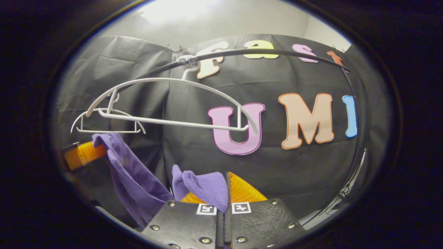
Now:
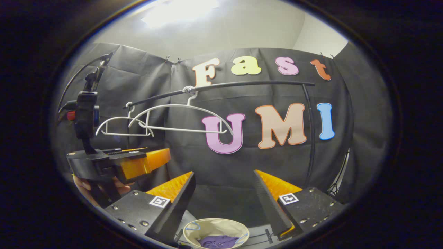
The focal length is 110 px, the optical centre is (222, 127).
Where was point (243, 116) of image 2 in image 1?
[262, 106]
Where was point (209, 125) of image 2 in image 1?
[217, 119]
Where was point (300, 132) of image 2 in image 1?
[328, 128]
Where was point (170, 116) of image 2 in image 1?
[169, 108]
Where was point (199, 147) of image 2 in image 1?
[204, 146]
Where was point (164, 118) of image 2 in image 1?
[162, 111]
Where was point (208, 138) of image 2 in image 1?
[216, 135]
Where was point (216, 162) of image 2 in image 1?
[227, 166]
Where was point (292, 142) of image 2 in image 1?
[320, 140]
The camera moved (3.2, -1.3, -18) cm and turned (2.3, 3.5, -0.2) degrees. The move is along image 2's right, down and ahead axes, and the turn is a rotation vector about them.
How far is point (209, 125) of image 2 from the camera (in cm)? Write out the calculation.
Same point in image 1: (217, 119)
Lens distortion: small
Corrected for the turn = (217, 119) rotated by (-2.3, -3.5, 0.2) degrees = (210, 123)
Shift in y = 123 - 125 = -2 px, too small to triangulate
Estimated depth ~ 78.8 cm
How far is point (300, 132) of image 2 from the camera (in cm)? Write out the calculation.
Same point in image 1: (328, 128)
Lens distortion: too large to triangulate
Estimated depth ~ 59.7 cm
